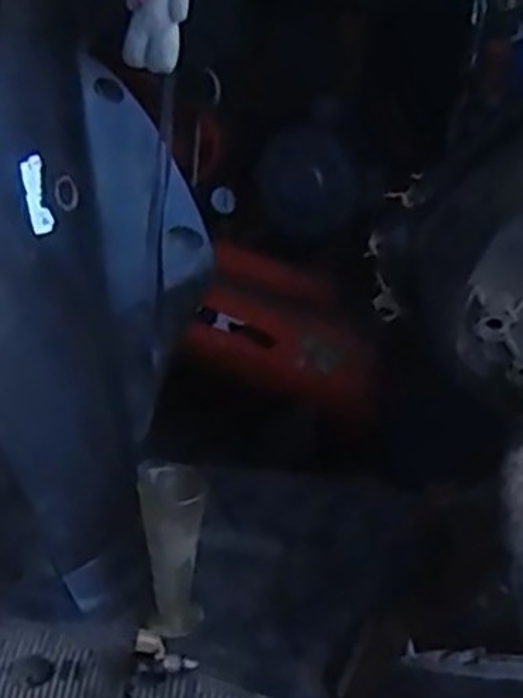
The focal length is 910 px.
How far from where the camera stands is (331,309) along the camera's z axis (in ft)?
4.240

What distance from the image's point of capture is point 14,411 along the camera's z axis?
672 mm

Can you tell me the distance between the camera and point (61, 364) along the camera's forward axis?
0.684 meters

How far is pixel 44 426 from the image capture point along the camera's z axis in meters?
0.686

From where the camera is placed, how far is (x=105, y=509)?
726 mm

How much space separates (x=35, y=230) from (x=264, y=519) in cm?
34.4

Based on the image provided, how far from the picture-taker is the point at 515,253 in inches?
24.50

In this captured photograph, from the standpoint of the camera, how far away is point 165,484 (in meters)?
0.696

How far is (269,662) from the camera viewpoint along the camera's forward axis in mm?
678

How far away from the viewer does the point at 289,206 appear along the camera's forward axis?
1.302 m

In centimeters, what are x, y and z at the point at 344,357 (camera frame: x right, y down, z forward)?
(11.8, 1.3, 129.0)

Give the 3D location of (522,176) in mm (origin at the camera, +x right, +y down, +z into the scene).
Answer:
(185, -122, 648)

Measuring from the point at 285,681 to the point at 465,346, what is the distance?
0.918 feet

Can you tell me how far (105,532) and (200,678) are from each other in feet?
0.467

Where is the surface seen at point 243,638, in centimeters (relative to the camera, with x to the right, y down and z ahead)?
(-1.5, 22.9, 71.4)

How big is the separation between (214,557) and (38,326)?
0.896 feet

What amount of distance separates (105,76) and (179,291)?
0.674ft

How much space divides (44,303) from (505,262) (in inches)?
13.02
